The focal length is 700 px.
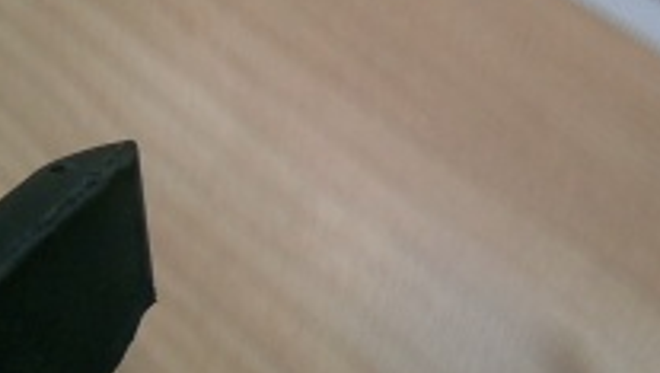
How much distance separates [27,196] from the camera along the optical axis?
0.079m

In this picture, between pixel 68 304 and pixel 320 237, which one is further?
pixel 320 237

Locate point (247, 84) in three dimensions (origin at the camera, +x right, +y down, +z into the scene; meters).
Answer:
(-0.020, -0.025, 0.169)

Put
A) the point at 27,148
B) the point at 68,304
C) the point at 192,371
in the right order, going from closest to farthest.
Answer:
the point at 68,304
the point at 192,371
the point at 27,148

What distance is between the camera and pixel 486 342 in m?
0.142

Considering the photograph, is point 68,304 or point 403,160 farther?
point 403,160

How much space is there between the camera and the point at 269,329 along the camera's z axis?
0.145 m

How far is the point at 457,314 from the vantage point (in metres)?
0.144

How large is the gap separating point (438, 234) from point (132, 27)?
9.3 centimetres

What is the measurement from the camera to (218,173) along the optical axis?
160mm

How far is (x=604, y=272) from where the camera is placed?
0.479ft

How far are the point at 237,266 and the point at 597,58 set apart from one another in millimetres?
101

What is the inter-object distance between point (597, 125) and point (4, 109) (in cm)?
14.0

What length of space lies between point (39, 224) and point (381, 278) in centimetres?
8.6

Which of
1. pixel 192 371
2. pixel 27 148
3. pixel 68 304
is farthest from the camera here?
pixel 27 148

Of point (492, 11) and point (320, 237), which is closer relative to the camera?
point (320, 237)

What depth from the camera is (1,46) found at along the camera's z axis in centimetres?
17.6

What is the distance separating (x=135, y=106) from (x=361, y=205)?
2.32 inches

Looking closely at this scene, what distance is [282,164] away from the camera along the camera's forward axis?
6.29 inches

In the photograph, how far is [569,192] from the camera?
15.4cm

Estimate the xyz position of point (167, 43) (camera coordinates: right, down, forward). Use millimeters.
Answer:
(-40, -36, 174)

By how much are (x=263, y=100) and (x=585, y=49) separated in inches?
3.21

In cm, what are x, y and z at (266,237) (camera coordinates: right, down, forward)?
(-1.3, 1.1, 15.3)
